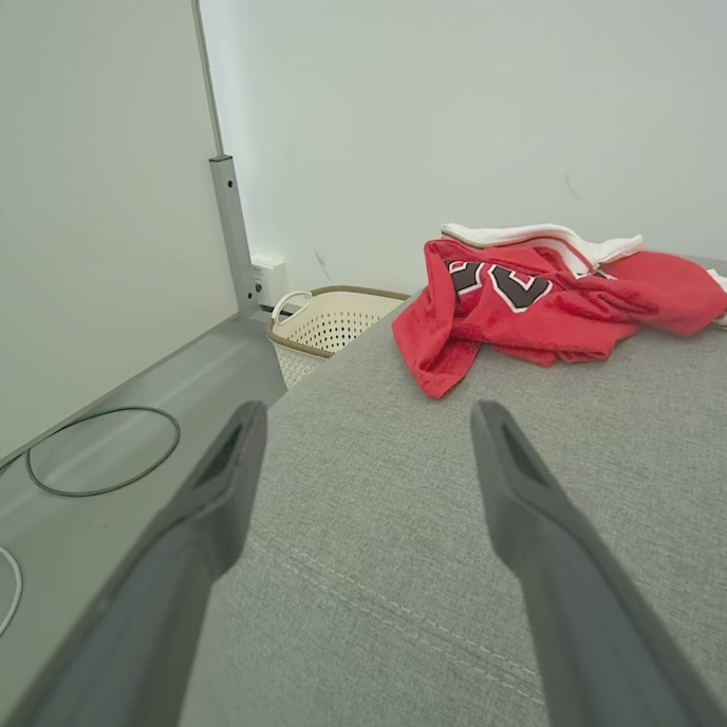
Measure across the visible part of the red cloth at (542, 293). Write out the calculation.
Physical span ≈ 21.1 cm
Opposite edges: (392, 329), (685, 260)
Apparent span = √((685 − 392)² + (329 − 260)²) = 301 px
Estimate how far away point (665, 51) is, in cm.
54.7
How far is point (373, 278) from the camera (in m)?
0.892
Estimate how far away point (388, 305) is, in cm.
88.2
